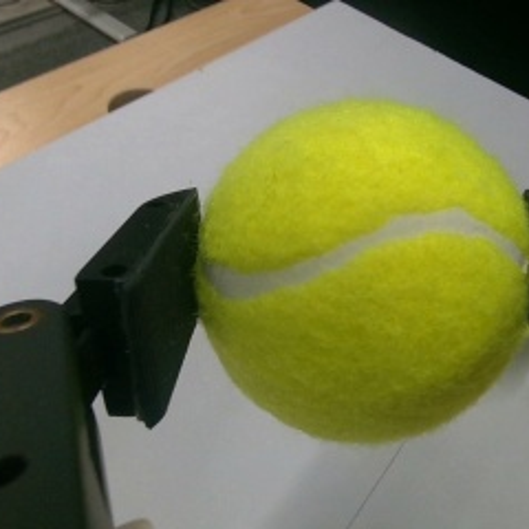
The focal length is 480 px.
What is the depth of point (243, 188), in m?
0.072
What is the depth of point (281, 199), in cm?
6.6
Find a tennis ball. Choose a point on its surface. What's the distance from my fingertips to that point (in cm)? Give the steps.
Where the fingertips would meet: pixel (348, 243), depth: about 10.8 cm
Tennis ball: pixel (364, 236), depth: about 6.2 cm
Forward = object depth - fingertip depth = 6.2 - 10.8 = -4.6 cm
Right of the fingertips: about 0.0 cm
Down from the fingertips: about 0.1 cm
Distance = sqrt(forward^2 + right^2 + down^2) = sqrt((-4.6)^2 + 0.0^2 + 0.1^2) = 4.6 cm
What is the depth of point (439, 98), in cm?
43.4
